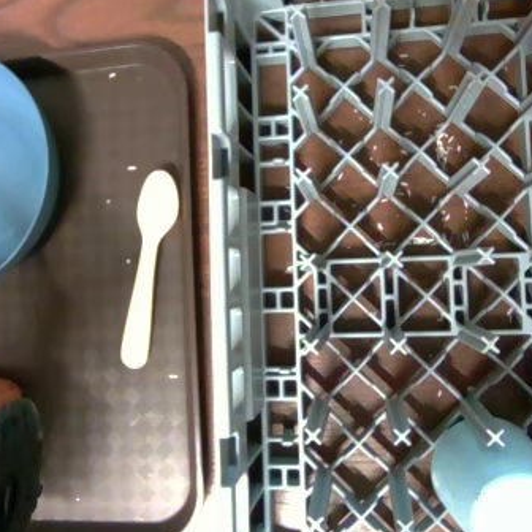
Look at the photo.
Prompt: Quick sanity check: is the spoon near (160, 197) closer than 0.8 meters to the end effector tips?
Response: yep

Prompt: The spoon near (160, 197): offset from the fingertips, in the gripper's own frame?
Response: 0.099 meters left, 0.061 meters down and 0.325 meters forward

